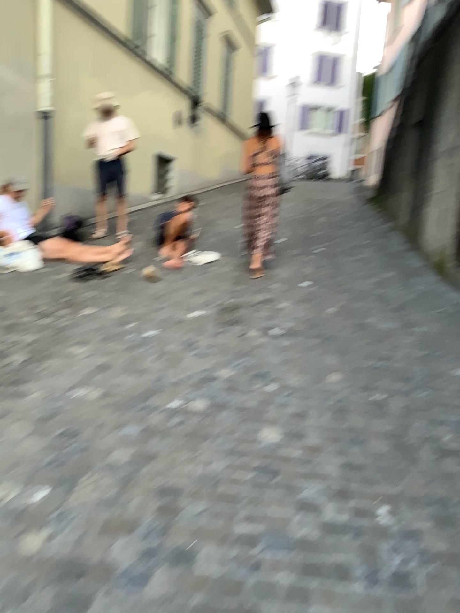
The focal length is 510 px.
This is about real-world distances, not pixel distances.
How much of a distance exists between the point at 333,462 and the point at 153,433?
2.67 ft

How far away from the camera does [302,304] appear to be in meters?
4.60

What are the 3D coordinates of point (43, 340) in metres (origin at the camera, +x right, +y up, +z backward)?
(-1.17, -0.25, -3.21)

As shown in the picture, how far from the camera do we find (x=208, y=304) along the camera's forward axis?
4.25 meters

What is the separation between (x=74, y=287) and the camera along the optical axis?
4258 millimetres

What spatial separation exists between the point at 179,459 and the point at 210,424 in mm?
323

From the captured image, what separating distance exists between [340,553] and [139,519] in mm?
696

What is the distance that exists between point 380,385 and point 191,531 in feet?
5.52

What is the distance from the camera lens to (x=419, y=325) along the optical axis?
402cm

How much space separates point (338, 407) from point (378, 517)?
0.86m

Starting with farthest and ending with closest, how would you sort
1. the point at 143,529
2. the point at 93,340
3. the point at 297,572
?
the point at 93,340, the point at 143,529, the point at 297,572

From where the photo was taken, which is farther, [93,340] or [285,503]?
[93,340]

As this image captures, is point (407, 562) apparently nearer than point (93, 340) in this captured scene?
Yes

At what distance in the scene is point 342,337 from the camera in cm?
384

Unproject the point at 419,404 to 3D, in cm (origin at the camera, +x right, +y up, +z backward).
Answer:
(104, -57, -279)

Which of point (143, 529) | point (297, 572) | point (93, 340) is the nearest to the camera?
point (297, 572)

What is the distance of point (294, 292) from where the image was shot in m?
4.94

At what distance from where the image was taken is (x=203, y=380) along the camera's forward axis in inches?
114

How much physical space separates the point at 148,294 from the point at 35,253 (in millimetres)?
1405

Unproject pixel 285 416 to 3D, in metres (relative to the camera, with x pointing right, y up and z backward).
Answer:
(0.28, -0.59, -2.58)

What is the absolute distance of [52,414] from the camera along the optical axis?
2387 mm

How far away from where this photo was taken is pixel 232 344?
11.4 ft
